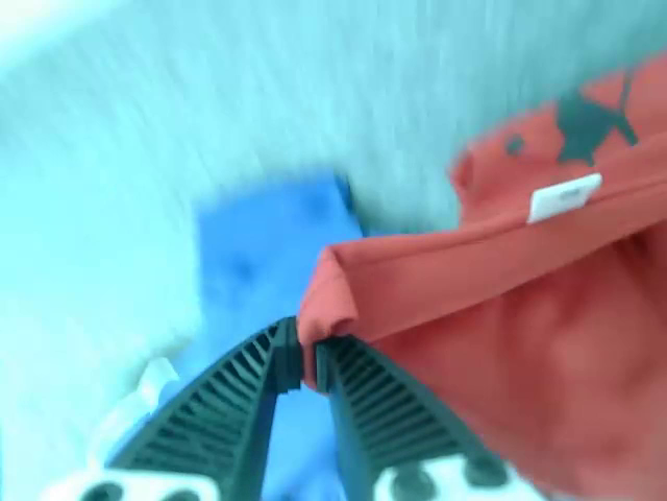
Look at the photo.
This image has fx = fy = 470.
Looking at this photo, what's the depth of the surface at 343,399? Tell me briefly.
Approximately 10.1 centimetres.
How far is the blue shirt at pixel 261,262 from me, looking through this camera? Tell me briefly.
Around 29.6 centimetres.
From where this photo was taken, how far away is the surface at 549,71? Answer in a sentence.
The depth is 26.8 centimetres.
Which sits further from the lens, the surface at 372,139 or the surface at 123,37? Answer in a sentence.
The farther one is the surface at 123,37.
